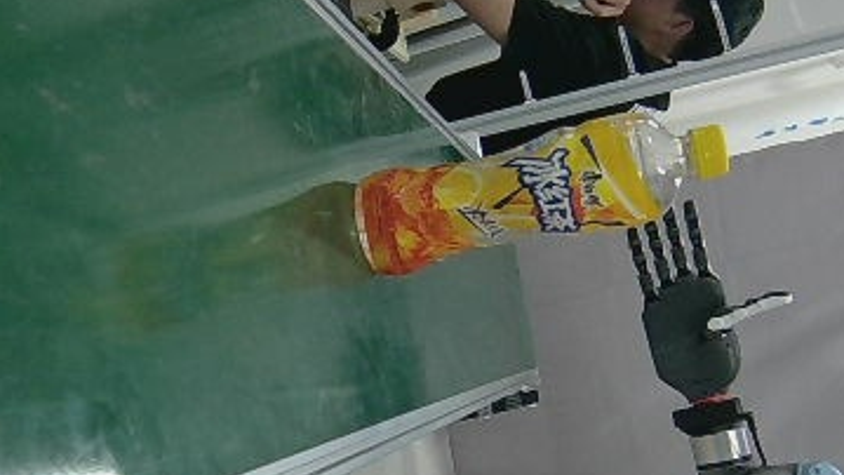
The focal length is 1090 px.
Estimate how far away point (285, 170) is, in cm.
51.2
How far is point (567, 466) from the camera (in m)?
1.727
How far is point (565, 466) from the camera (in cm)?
172.7
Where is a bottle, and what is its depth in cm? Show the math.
Pixel: (607, 172)
Endpoints: (531, 142), (551, 232)
Size in pixels = sqrt((551 - 531)^2 + (232 - 142)^2) = 92 px
Real size ≈ 5.5 cm
Distance = focal length * real size / size in pixels = 1090 * 5.5 / 92 = 65.2 cm
